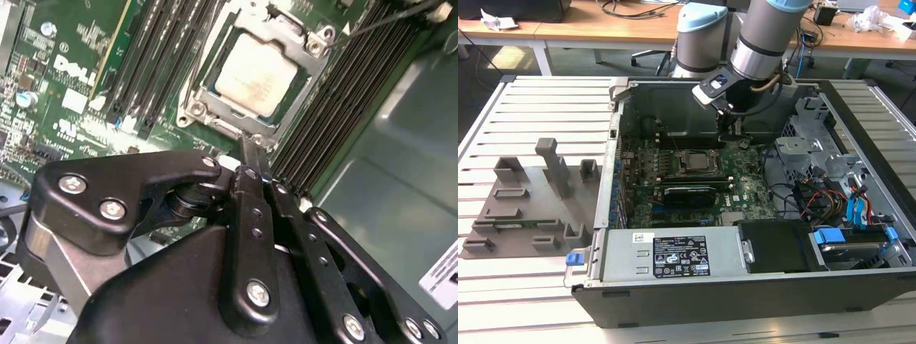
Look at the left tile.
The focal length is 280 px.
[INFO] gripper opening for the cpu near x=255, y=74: 43mm
